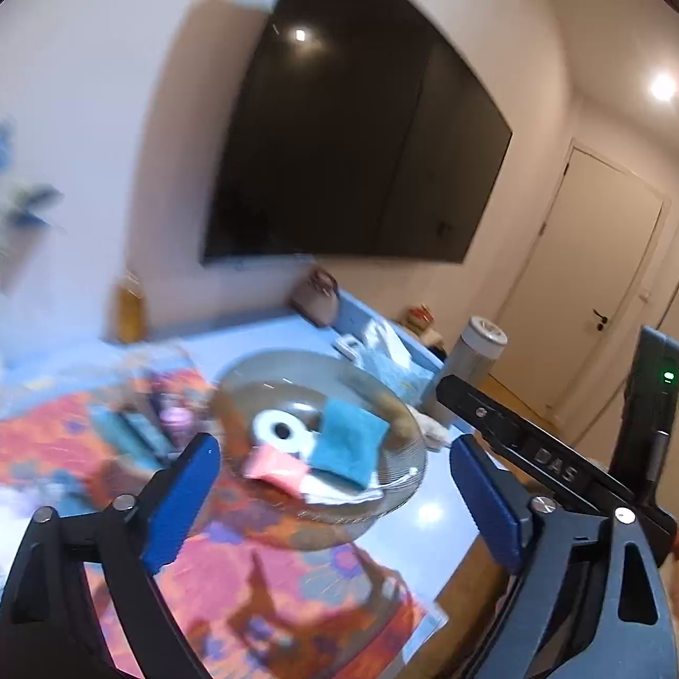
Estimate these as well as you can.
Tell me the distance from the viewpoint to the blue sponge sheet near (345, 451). 38.7 cm.
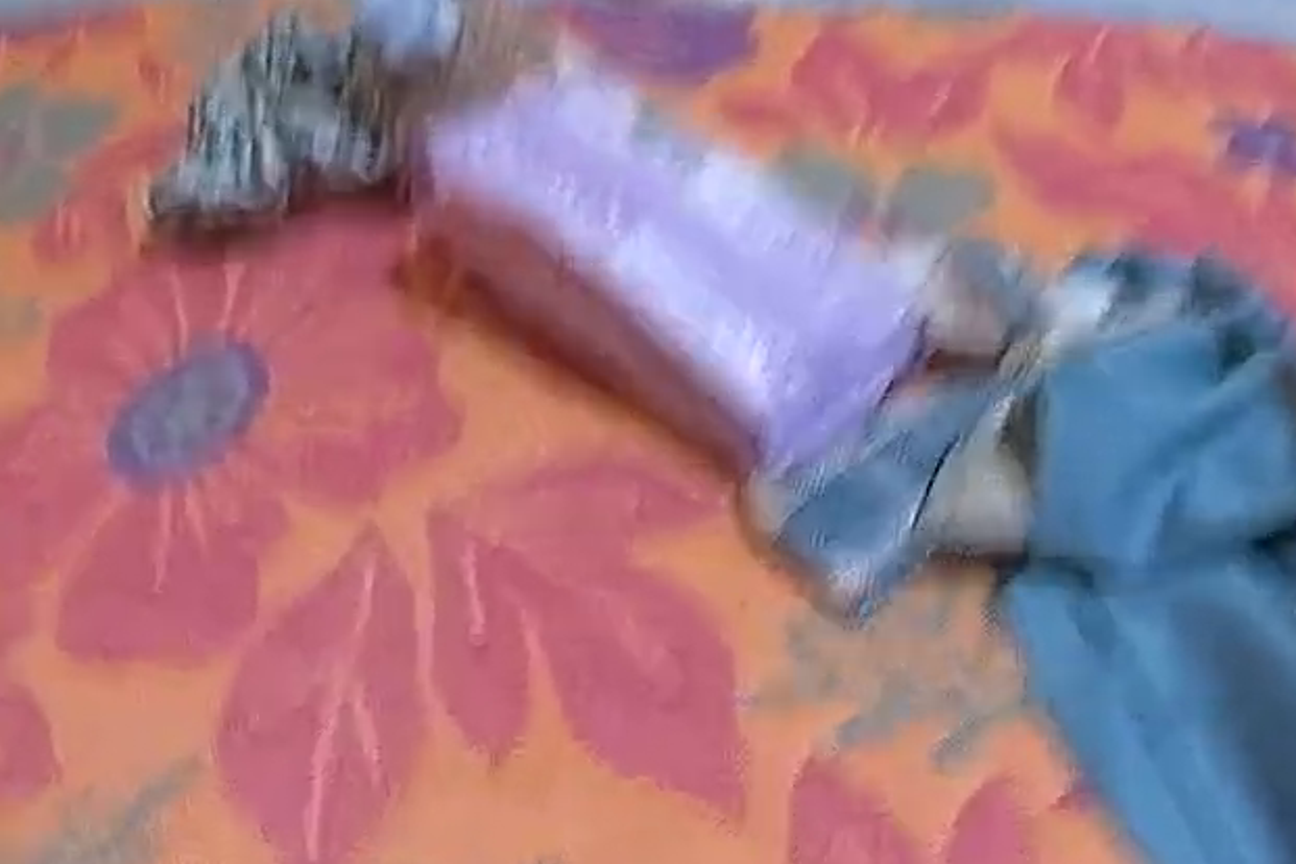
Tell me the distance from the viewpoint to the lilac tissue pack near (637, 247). 18.8 cm.
